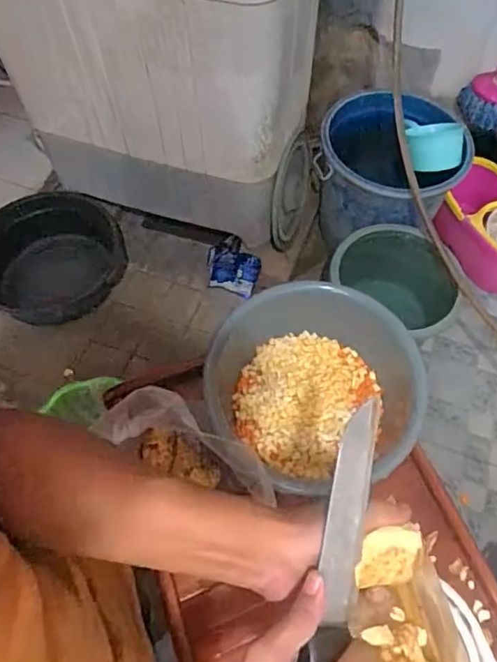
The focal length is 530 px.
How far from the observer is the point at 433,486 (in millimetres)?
819

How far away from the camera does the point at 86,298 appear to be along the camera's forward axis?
161.8cm

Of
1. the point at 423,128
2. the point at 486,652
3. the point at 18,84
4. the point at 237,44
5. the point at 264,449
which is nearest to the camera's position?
the point at 486,652

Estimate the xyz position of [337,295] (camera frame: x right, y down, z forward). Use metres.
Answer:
(0.142, -0.057, 0.838)

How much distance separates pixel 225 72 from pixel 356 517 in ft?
3.119

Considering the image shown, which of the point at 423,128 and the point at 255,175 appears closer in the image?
the point at 255,175

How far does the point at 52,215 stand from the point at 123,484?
4.628 feet

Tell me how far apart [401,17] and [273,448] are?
1415mm

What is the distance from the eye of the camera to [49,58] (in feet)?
3.760

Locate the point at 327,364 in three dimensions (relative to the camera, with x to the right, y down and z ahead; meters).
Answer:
(0.129, 0.052, 0.866)

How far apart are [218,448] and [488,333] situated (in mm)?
1199

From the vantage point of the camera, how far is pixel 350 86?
177.7 cm

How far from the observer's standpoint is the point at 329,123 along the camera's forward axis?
1.503 m

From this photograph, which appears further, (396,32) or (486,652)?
(396,32)

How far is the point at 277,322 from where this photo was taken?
0.876 metres

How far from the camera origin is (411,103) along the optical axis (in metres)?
1.505

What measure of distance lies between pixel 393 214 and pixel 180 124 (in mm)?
637

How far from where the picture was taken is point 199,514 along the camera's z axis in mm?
400

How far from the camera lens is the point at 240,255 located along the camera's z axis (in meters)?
1.615

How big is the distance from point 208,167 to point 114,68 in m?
0.320

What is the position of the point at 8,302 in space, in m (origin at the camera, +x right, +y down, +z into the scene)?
(-0.688, -0.089, 1.598)

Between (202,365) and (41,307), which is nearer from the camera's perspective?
(202,365)

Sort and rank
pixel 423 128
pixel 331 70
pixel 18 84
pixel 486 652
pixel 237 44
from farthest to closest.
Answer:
pixel 331 70, pixel 423 128, pixel 18 84, pixel 237 44, pixel 486 652
